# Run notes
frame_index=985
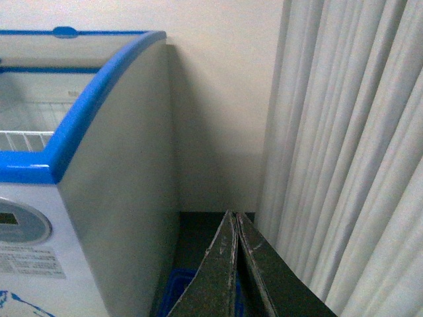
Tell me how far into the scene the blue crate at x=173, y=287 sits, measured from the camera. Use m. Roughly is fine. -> 0.72 m
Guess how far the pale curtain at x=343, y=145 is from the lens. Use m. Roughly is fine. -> 0.38 m
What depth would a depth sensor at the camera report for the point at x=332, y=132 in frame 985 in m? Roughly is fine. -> 0.40 m
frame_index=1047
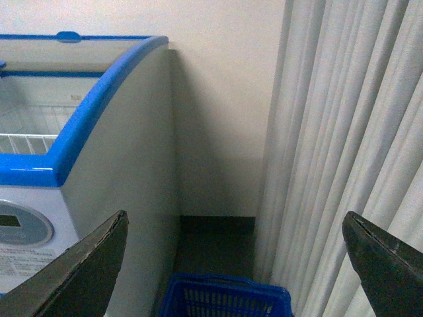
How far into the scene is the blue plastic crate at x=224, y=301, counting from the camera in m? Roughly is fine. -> 0.74 m
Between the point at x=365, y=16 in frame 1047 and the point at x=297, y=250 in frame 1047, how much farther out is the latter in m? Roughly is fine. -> 0.27 m
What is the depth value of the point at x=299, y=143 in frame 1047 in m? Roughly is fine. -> 0.56 m
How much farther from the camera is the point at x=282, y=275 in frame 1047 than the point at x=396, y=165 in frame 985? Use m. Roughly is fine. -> 0.40 m
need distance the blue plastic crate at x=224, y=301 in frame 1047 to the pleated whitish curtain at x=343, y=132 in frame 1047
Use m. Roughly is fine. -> 0.58 m
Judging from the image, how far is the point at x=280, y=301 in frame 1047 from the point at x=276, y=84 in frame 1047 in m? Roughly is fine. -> 0.56 m
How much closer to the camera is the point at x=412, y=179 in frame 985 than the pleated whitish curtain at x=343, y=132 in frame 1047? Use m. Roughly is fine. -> 0.11 m
